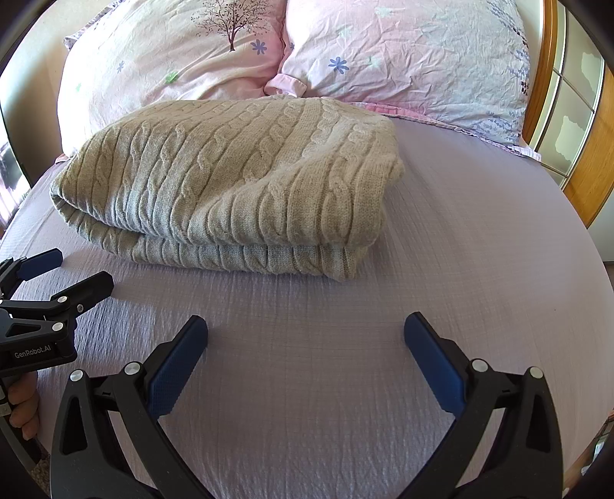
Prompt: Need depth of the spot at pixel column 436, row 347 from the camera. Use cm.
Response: Looking through the camera, the spot at pixel column 436, row 347 is about 7.7 centimetres away.

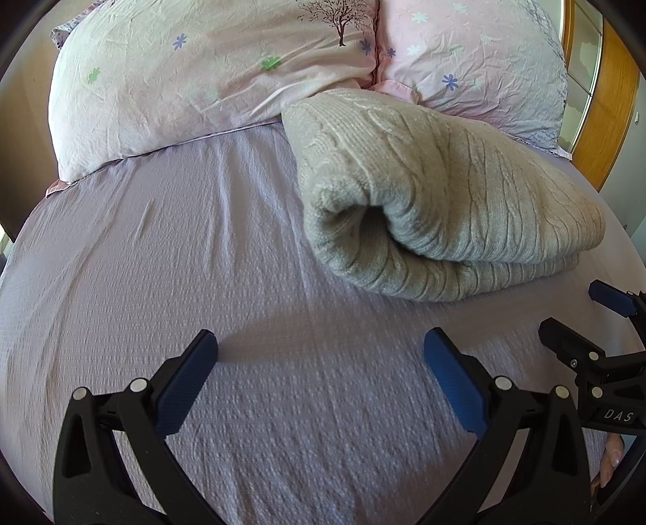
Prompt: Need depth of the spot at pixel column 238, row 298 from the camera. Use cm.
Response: Looking through the camera, the spot at pixel column 238, row 298 is about 13.4 centimetres away.

